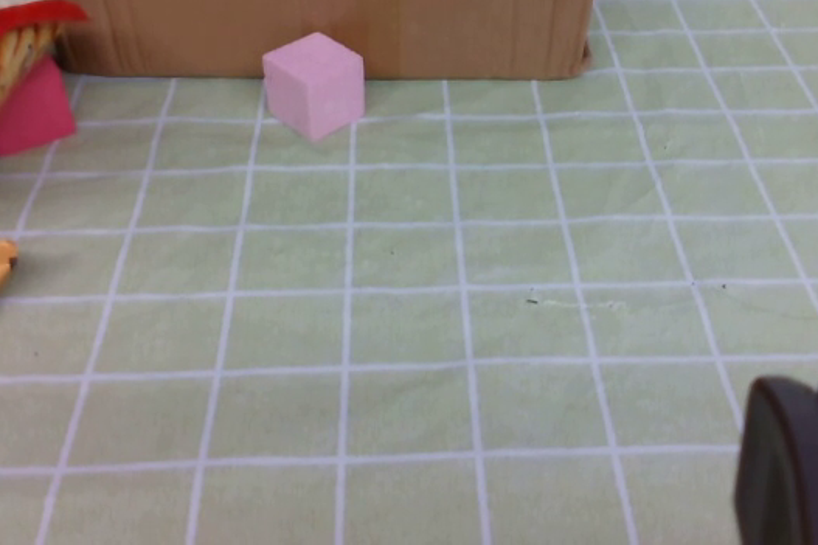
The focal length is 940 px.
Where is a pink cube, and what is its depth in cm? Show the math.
Pixel: (314, 78)
Edges: (268, 106), (363, 67)
Apparent size = sqrt((363 - 268)**2 + (106 - 67)**2) = 103 px
Real size ~ 5.4 cm
Distance from the camera = focal length * real size / apparent size = 940 * 5.4 / 103 = 49.3 cm
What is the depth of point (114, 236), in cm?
42.0
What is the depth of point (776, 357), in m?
0.378
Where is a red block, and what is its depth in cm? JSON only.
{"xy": [34, 117], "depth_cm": 45.1}
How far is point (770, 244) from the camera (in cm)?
42.5
